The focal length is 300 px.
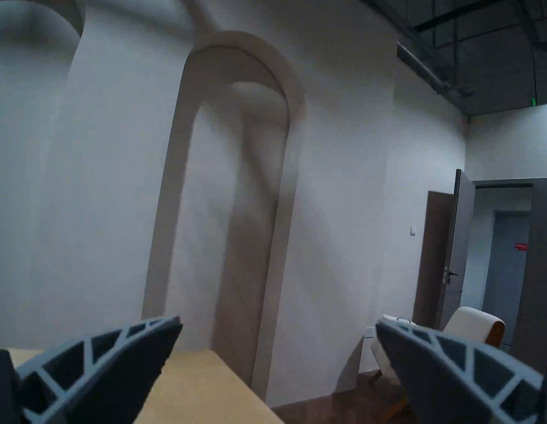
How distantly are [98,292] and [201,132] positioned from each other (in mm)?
1005

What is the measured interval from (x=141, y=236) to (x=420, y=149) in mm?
2794

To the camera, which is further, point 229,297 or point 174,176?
point 229,297

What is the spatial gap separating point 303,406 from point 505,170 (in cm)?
328.0

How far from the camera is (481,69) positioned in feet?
14.567

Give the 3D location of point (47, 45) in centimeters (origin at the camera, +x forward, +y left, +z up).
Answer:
(129.3, 109.1, 82.0)

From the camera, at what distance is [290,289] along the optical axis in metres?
1.834

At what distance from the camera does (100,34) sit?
4.187ft

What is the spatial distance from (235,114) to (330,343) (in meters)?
1.654

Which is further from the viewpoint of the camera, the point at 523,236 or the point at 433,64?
the point at 523,236

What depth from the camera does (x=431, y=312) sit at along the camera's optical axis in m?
3.015

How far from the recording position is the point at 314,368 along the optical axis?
194.2 centimetres

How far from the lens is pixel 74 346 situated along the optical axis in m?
0.073

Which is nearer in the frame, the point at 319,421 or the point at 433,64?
the point at 319,421

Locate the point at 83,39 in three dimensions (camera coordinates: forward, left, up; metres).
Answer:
(1.235, 0.843, 0.780)

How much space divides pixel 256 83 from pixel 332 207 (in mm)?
950

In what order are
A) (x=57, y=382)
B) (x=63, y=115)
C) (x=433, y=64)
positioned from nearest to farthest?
(x=57, y=382) → (x=63, y=115) → (x=433, y=64)

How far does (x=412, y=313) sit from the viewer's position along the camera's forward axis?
2921mm

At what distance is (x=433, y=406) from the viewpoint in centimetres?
7.3

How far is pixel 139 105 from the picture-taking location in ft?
4.519

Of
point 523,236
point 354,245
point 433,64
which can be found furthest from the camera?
point 523,236

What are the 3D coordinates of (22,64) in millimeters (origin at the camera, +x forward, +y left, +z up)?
(1231, 1181, 714)

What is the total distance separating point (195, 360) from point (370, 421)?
1.674 meters
